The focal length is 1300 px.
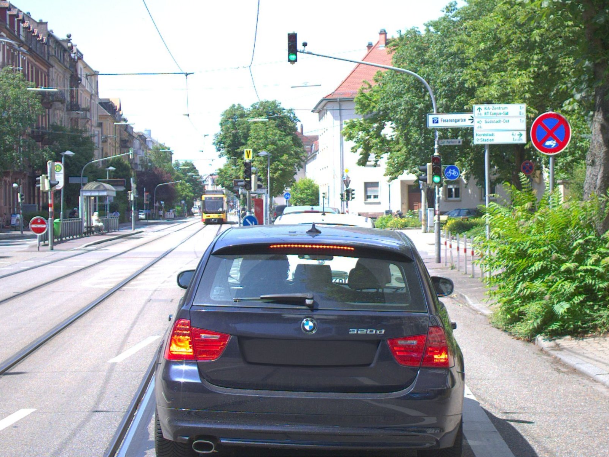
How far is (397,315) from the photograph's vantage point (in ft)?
22.3

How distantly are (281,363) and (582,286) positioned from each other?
9615mm

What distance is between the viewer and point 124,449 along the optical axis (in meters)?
8.28

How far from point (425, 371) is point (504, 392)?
15.8 feet

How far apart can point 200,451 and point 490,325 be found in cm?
1223

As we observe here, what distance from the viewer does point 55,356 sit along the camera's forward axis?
1369 cm

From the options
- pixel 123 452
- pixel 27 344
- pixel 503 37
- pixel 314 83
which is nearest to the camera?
pixel 123 452

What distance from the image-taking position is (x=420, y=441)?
661cm

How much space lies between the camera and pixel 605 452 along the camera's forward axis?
28.5ft

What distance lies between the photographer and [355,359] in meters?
6.79

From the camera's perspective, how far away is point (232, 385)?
681cm

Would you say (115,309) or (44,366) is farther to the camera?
(115,309)

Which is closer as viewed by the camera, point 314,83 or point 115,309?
point 115,309

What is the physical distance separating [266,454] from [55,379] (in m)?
5.38

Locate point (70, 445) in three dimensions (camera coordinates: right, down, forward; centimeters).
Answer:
(-151, 139, 843)

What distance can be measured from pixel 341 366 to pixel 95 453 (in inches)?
86.3

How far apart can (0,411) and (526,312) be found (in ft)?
28.1

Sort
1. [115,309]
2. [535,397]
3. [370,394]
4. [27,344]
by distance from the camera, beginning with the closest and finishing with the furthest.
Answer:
[370,394] → [535,397] → [27,344] → [115,309]

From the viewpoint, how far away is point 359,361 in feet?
22.1

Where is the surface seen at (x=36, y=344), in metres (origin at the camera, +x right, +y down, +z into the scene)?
(-3.04, 1.30, 14.84)

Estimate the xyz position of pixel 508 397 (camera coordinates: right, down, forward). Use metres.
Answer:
(1.75, 1.43, 11.17)

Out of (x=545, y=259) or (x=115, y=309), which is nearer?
(x=545, y=259)

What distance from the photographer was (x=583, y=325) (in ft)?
51.3
